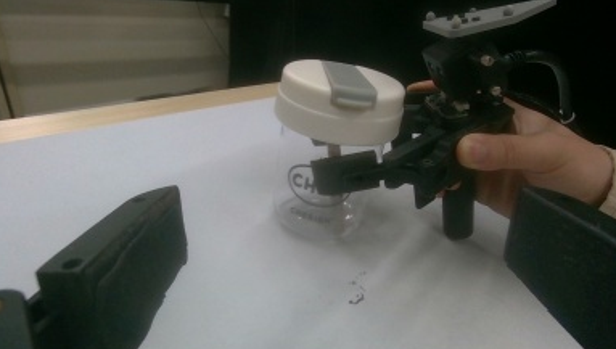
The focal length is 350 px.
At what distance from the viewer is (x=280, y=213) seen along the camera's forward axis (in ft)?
0.844

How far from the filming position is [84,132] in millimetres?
343

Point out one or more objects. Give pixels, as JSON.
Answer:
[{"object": "clear glass jar", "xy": [319, 213]}]

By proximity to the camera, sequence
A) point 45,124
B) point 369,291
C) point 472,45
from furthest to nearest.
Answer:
1. point 45,124
2. point 369,291
3. point 472,45

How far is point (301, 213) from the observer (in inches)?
9.54

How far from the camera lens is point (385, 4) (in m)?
1.065

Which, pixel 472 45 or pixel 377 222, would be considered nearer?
pixel 472 45

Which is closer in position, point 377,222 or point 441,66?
point 441,66

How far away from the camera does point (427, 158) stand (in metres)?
0.189

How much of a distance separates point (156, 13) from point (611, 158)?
5.541 feet

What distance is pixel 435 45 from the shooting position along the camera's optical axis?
21.8cm

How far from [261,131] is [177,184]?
0.467 feet

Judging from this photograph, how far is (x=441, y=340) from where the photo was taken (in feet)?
0.663

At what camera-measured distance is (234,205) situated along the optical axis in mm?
283

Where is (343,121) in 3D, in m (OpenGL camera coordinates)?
(0.020, 0.030, -0.197)

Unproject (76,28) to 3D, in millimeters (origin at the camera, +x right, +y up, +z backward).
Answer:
(-880, 556, -1328)

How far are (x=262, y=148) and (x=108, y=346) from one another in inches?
12.66

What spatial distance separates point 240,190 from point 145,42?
152.3cm
